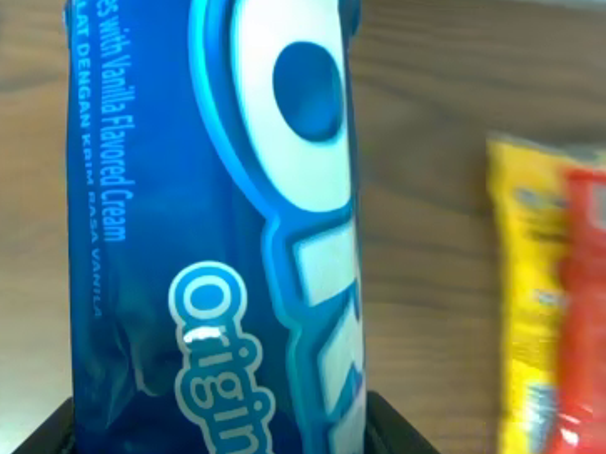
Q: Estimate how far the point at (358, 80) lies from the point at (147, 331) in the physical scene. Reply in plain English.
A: Straight line: 23.8 centimeters.
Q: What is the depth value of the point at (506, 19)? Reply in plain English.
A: The camera is 29.9 centimeters from the point at (506, 19).
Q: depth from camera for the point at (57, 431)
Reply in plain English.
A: Roughly 7.2 centimeters from the viewpoint.
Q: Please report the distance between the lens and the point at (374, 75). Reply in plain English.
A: About 28.2 centimeters from the camera.
